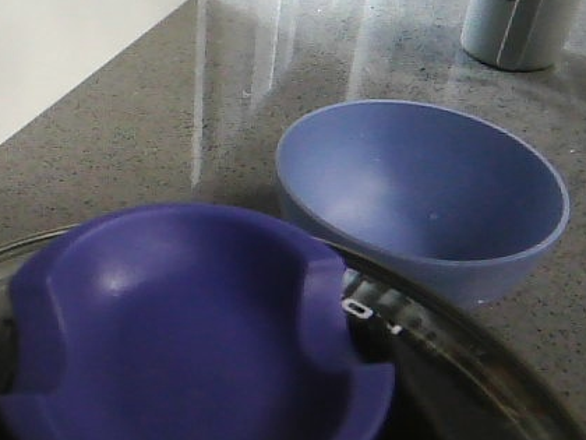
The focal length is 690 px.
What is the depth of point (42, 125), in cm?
50.9
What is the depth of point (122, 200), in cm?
44.1
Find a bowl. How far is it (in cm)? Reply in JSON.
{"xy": [196, 390], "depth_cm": 9.8}
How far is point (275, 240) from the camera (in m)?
0.113
